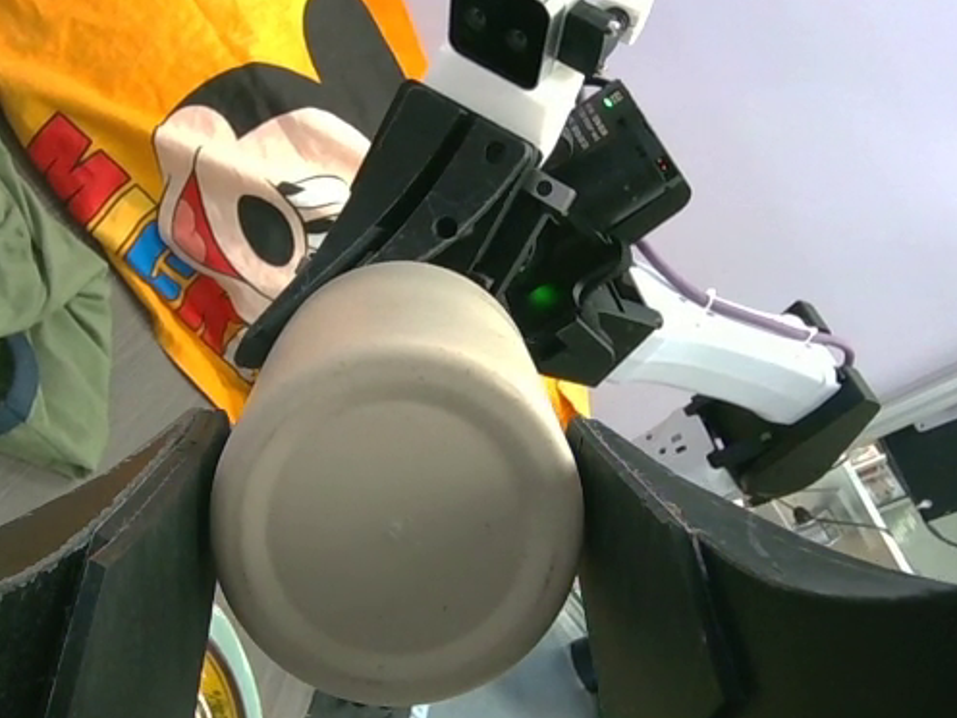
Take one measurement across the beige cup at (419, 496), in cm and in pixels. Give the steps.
True size ~ 5.8 cm
Edges: (245, 409), (573, 573)
Size in the image = sqrt((573 - 245)**2 + (573 - 409)**2) = 367 px
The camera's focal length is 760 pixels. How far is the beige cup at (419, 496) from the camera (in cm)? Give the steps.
Distance from the camera = focal length * true size / size in the image = 760 * 5.8 / 367 = 12.0 cm
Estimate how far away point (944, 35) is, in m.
0.729
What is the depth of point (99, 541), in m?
0.084
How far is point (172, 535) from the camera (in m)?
0.105
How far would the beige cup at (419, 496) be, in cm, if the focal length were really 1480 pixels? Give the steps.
Distance from the camera = focal length * true size / size in the image = 1480 * 5.8 / 367 = 23.4 cm
